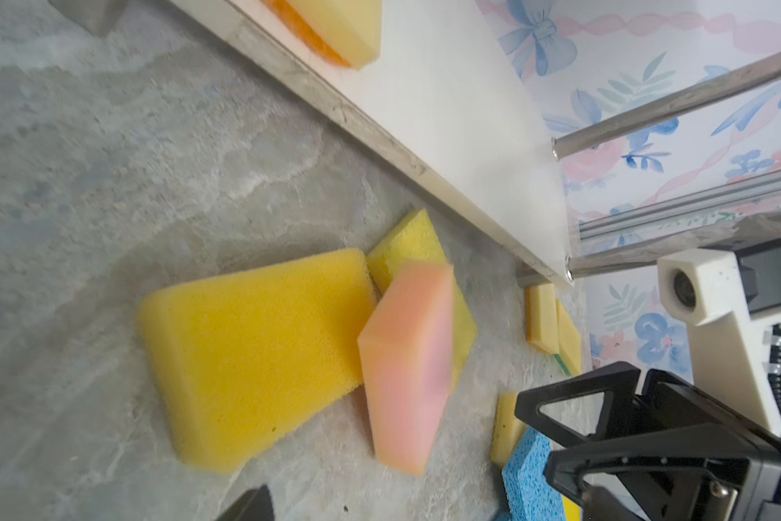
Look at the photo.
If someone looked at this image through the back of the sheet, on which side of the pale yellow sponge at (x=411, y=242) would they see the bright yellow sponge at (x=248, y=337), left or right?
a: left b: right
b
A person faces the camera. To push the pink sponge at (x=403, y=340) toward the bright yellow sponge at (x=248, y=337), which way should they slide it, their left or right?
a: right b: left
a
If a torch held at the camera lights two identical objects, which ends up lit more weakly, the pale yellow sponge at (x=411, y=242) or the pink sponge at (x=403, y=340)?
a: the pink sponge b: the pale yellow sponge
b
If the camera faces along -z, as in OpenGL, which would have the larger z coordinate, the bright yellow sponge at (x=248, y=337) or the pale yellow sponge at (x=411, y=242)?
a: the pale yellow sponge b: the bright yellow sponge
b
